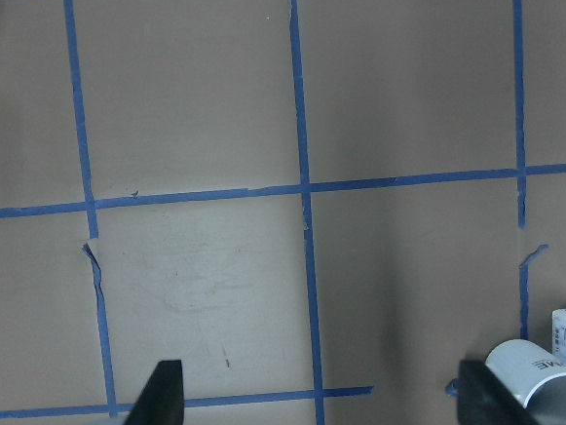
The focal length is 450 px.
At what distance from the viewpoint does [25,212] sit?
506 mm

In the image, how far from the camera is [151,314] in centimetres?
51.9

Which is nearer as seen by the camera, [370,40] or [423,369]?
[370,40]

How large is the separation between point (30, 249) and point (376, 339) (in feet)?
1.34

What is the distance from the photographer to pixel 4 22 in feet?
1.59

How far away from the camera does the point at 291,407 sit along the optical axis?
1.743 feet

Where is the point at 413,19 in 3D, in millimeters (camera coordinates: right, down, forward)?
(141, -208, 487)

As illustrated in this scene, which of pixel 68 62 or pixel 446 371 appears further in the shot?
pixel 446 371

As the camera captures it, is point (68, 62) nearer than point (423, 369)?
Yes

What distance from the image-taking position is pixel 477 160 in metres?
0.50

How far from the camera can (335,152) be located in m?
0.50

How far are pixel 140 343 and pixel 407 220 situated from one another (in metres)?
0.34

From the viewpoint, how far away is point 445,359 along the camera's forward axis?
526 millimetres

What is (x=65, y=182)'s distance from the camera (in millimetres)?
503

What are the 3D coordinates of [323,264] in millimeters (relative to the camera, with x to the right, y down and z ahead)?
(46, 59, 514)

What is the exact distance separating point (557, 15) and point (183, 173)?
0.44 metres

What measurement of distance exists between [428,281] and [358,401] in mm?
162

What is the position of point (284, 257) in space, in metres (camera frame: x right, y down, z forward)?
(0.002, 0.051, 0.513)

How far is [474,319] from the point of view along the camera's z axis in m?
0.52

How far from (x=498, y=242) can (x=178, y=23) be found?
42.9 centimetres

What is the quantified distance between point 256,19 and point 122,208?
25.4cm
